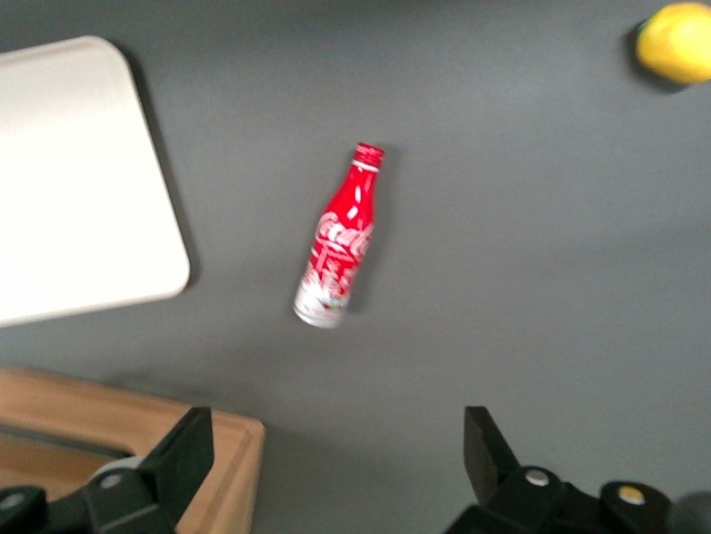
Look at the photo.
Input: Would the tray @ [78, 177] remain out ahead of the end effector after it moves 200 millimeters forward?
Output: yes
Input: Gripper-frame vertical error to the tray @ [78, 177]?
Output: up by 110 millimeters
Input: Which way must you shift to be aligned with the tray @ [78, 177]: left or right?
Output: left
